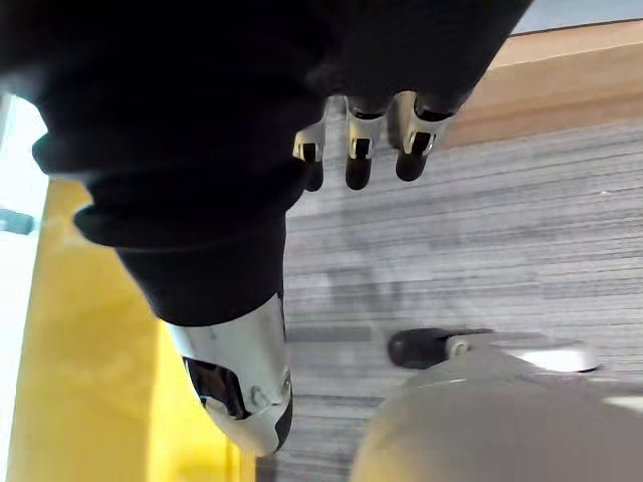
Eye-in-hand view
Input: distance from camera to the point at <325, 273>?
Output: Approximately 62 cm
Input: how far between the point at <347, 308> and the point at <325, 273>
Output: Approximately 8 cm
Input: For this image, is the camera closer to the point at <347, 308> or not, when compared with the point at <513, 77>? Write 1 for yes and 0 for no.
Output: 0
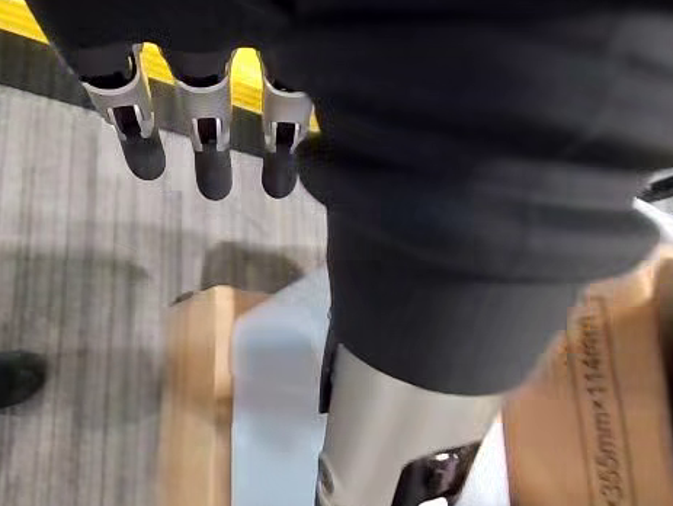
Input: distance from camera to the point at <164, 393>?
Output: Approximately 56 cm
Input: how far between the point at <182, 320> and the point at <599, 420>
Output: Approximately 50 cm
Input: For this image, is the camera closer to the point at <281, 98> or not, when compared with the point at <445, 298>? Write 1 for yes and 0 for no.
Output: 0
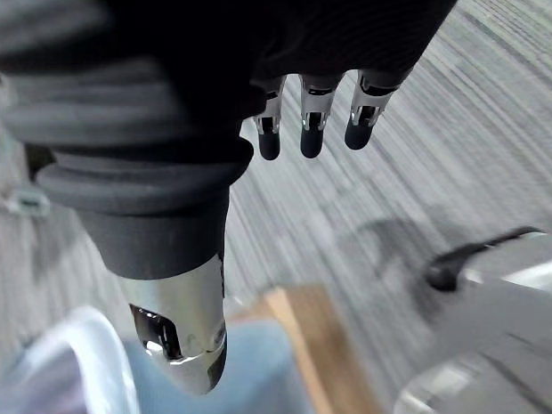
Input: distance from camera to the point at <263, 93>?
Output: Approximately 7 cm
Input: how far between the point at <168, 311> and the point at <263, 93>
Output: Approximately 6 cm
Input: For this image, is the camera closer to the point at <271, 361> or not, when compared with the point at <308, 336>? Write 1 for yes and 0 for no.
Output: 1
